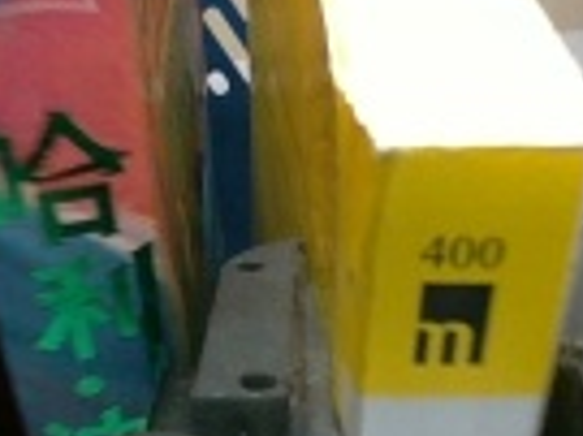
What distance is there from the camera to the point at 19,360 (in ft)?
0.29

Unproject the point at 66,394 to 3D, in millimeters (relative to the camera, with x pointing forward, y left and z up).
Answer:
(89, 21, -17)

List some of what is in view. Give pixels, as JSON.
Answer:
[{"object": "yellow book", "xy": [446, 269]}]

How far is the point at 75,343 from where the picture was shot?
88 millimetres

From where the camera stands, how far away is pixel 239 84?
0.902 ft

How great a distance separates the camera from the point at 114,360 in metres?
0.08

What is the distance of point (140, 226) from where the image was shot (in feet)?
0.27

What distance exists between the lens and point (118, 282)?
3.37 inches

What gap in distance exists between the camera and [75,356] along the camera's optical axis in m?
0.09

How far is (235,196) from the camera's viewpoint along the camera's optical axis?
0.957ft

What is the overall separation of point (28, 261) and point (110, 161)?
0.039ft

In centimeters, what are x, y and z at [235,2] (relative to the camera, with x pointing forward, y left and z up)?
(26.1, 1.5, 5.9)
